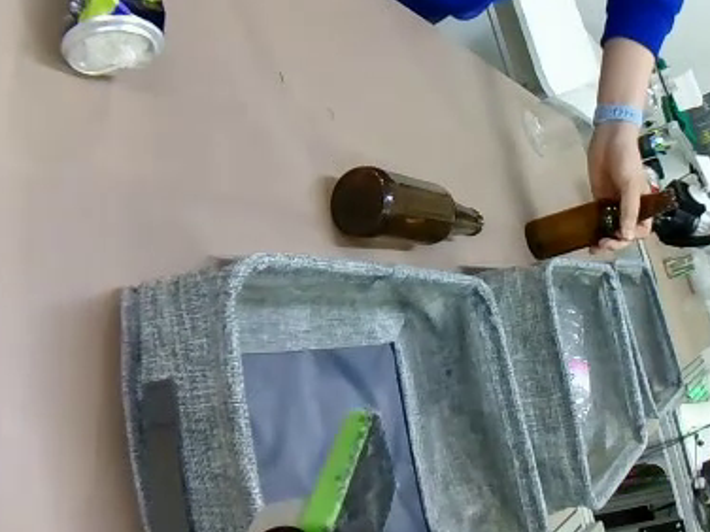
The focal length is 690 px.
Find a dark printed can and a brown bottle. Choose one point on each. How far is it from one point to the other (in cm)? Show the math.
Dark printed can: at (118, 14), depth ≈ 30.1 cm
Brown bottle: at (372, 202), depth ≈ 49.1 cm
Difference in the image plane ≈ 13.9 cm
Depth difference = 49.1 − 30.1 = 19.0 cm
Total distance = √(difference in the image plane² + depth difference²) = √(13.9² + 19.0²) = 23.5 cm
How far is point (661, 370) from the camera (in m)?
1.09
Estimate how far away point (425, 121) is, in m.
0.70
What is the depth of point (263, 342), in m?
0.39
